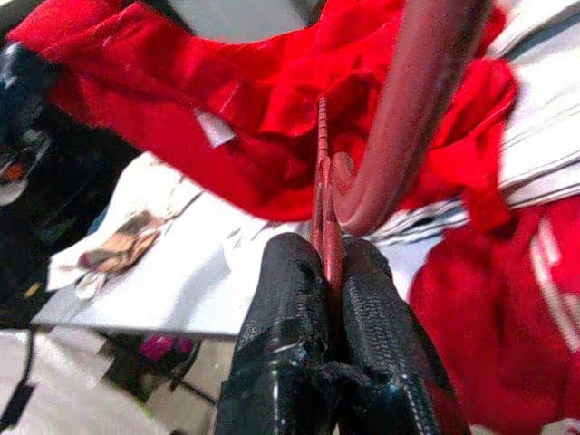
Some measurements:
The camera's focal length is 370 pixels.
Say which is nearer to the lens: the spot at (221,240) or the spot at (271,266).
Answer: the spot at (271,266)
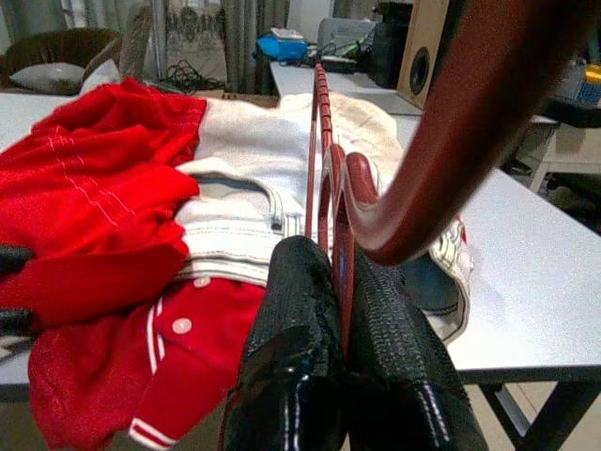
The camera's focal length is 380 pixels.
Say which is nearer to the lens: the spot at (378,69) or the spot at (456,256).
Answer: the spot at (456,256)
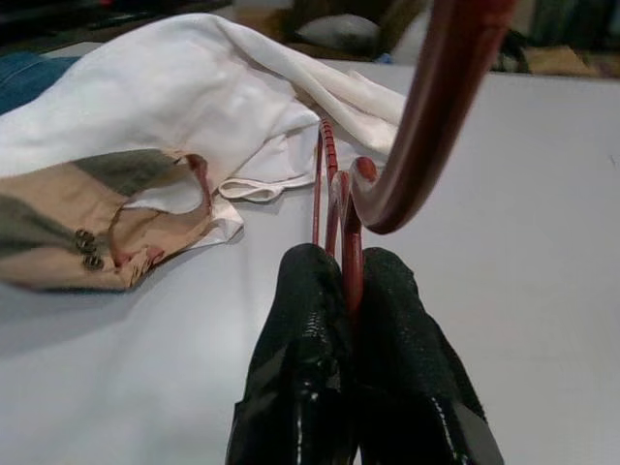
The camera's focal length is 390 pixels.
Say which is nearer to the lens: the spot at (333,275) or the spot at (296,104).
Answer: the spot at (333,275)
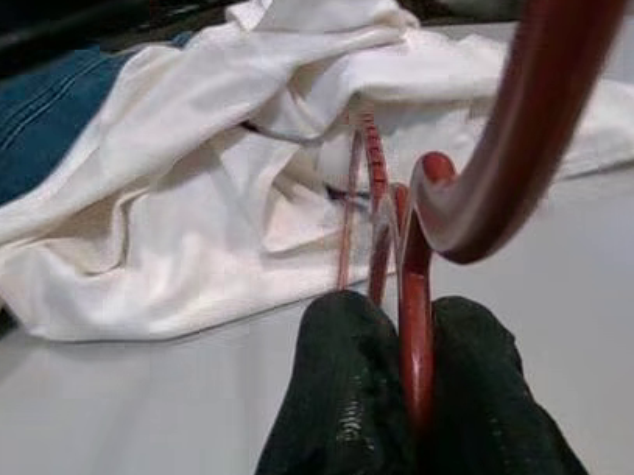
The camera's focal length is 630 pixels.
Say which is nearer to the lens: the spot at (102,73) or the spot at (257,326).
Answer: the spot at (257,326)
